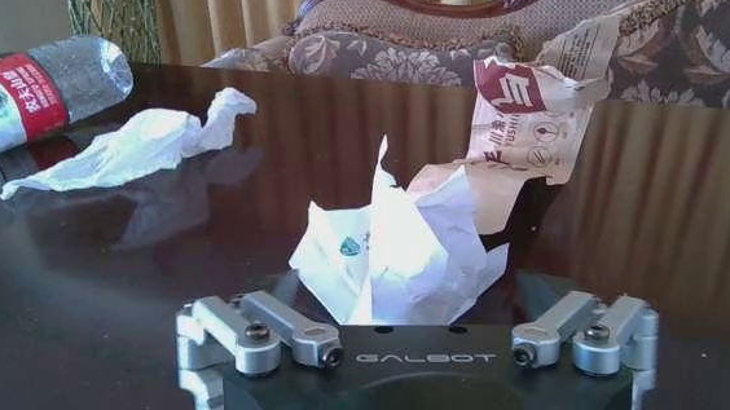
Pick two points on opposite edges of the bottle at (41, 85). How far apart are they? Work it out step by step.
Real size ~ 6.2 cm
Endpoints: (28, 51), (58, 128)
Size in pixels = sqrt((58 - 28)**2 + (128 - 51)**2) = 83 px
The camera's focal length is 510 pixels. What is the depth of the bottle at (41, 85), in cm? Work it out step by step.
Depth = focal length * real size / size in pixels = 510 * 6.2 / 83 = 38.1 cm
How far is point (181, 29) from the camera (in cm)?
261.4
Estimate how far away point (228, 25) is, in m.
2.51
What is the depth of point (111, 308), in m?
0.22
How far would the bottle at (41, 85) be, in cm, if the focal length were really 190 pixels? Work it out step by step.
Depth = focal length * real size / size in pixels = 190 * 6.2 / 83 = 14.2 cm
